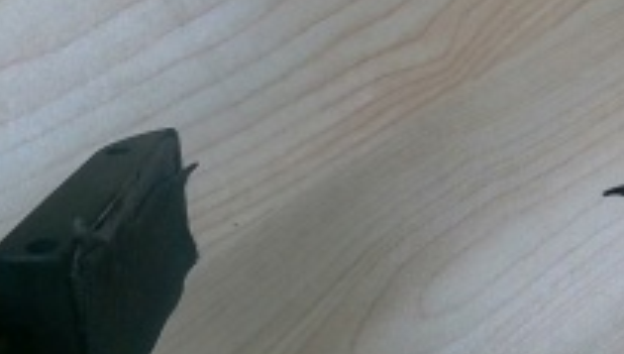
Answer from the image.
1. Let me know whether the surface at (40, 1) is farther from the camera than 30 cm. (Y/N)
N
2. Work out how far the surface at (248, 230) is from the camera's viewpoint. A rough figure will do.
17 cm
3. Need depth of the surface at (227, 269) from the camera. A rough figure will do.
17 cm
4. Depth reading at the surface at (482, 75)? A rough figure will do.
18 cm
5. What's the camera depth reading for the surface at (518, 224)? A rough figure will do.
18 cm
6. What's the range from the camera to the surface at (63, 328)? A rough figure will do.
7 cm
